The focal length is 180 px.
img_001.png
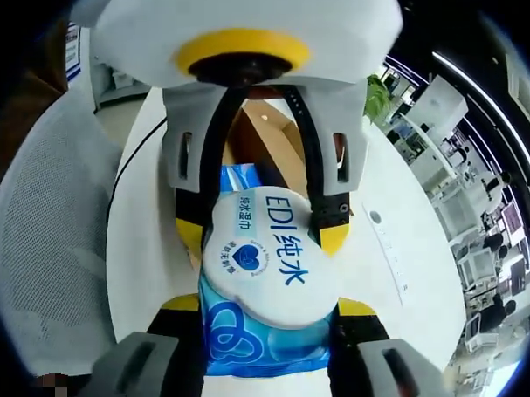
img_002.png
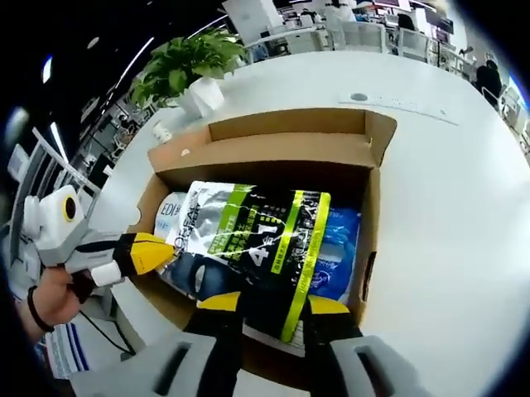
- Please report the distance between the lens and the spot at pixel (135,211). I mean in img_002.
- approx. 379mm
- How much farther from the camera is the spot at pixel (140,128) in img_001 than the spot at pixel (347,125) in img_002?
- 159mm
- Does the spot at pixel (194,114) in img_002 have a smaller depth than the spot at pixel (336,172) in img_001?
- no
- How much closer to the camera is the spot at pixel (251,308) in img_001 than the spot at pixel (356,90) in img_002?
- 222mm
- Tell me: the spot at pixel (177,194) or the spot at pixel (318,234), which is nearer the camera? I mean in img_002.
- the spot at pixel (318,234)
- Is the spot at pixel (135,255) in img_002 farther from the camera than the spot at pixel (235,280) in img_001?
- yes
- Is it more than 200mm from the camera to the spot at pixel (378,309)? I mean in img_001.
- yes
